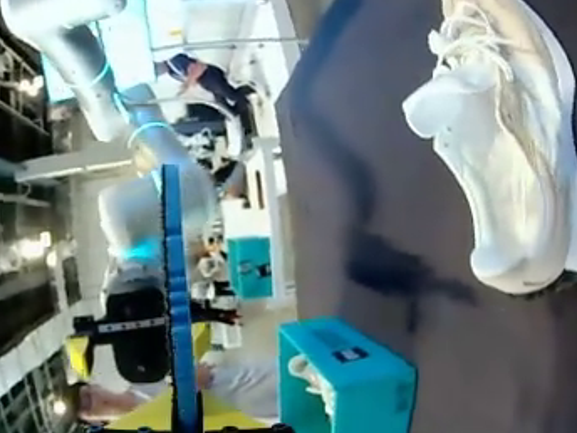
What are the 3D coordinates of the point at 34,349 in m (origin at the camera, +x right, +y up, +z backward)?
(-4.438, -2.373, -4.804)

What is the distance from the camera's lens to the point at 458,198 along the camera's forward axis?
40.2cm

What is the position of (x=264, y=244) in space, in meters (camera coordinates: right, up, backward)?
(-0.117, -0.133, -1.707)

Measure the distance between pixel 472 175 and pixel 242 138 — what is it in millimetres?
4007

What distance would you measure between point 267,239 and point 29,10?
1.45 metres

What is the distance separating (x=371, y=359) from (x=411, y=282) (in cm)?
14.1

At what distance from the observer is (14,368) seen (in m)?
4.12

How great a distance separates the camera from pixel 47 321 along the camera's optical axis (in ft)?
17.79

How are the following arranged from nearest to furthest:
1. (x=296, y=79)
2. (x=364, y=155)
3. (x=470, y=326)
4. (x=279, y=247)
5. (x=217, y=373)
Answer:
(x=470, y=326), (x=364, y=155), (x=296, y=79), (x=217, y=373), (x=279, y=247)

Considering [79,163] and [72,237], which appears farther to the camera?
[72,237]

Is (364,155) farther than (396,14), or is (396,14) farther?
(364,155)

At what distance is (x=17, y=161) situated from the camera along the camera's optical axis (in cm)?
510.5

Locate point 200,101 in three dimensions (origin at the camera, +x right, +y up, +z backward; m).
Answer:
(-0.962, 1.360, -3.919)

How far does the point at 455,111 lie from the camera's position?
26.5cm

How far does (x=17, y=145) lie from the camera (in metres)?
5.20

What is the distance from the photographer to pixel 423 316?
0.48 m

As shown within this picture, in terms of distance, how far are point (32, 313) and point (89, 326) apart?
6.96 metres

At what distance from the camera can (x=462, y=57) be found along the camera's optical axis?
9.76 inches

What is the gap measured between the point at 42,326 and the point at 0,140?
142.73 inches

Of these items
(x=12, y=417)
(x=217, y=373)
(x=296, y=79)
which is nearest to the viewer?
(x=296, y=79)

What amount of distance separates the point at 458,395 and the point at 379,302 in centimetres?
24.5

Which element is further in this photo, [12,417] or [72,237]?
[72,237]

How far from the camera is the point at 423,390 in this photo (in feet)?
1.52
